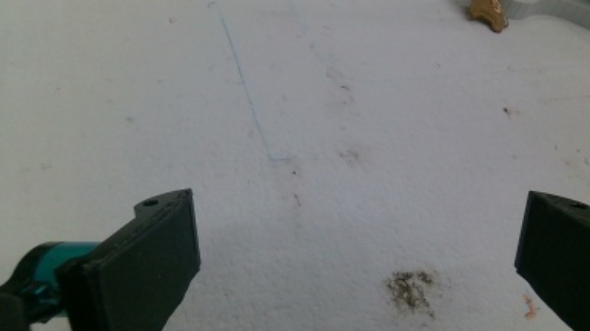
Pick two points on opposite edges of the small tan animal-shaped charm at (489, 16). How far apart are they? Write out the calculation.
Physical size ~ 3.1 cm
Opposite edges: (470, 16), (504, 16)
Apparent size = 504 - 470 = 34 px
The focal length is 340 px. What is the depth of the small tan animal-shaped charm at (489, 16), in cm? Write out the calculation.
Depth = focal length * physical size / apparent size = 340 * 3.1 / 34 = 31.0 cm
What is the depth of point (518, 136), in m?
0.22
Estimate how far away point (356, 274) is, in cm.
14.3
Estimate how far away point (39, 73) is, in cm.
17.3
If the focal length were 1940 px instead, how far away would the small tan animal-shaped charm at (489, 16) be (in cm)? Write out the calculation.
Depth = focal length * physical size / apparent size = 1940 * 3.1 / 34 = 176.9 cm
